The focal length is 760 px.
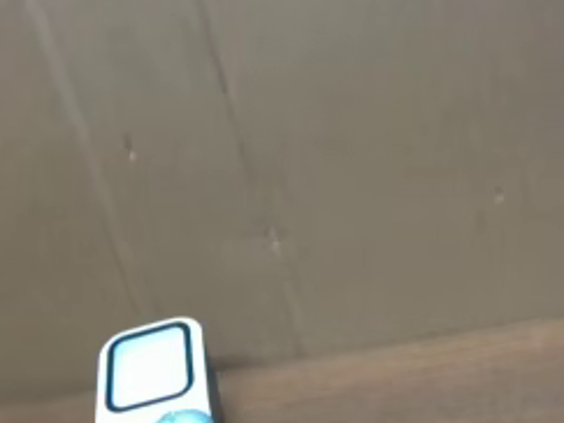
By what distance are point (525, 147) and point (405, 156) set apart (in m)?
0.092

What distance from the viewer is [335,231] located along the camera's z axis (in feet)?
2.151

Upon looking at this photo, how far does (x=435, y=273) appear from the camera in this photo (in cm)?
65.2

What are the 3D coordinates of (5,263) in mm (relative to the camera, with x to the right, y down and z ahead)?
(-274, 52, 731)

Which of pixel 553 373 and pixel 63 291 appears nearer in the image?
pixel 553 373

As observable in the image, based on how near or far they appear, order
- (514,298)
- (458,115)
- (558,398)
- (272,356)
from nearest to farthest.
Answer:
1. (558,398)
2. (458,115)
3. (514,298)
4. (272,356)

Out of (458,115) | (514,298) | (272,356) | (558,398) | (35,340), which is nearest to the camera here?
(558,398)

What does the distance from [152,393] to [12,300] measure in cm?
26.0

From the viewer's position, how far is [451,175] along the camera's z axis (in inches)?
24.52

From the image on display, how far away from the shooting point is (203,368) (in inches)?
22.48

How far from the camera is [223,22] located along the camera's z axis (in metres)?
0.613

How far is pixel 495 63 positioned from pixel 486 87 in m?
0.018

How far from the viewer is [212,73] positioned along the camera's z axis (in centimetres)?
62.9

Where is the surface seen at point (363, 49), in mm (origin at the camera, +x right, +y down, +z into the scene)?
(62, -123, 602)

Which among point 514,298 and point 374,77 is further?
point 514,298

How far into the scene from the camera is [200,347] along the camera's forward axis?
0.588 meters

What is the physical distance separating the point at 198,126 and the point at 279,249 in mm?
129

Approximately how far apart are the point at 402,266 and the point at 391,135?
11.4cm

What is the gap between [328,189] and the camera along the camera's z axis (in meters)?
0.644

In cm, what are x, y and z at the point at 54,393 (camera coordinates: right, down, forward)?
(-24.0, 19.2, 76.8)

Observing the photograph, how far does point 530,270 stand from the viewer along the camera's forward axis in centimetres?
63.8

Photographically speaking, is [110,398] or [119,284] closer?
[110,398]

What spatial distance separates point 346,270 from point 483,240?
4.62 inches
